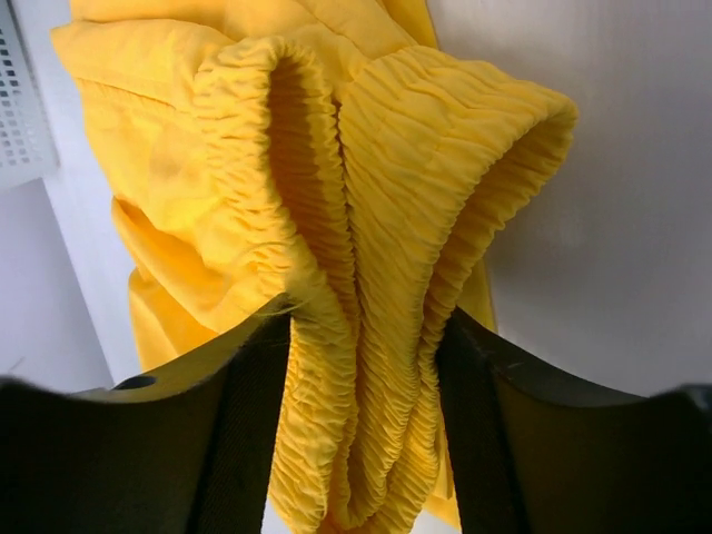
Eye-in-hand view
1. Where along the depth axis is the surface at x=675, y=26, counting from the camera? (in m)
approx. 0.104 metres
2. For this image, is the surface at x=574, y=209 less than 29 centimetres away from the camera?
yes
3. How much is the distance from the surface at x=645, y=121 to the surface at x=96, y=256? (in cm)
approx. 60.4 centimetres
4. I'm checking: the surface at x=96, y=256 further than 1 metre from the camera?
no
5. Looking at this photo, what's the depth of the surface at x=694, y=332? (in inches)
approx. 4.6 inches
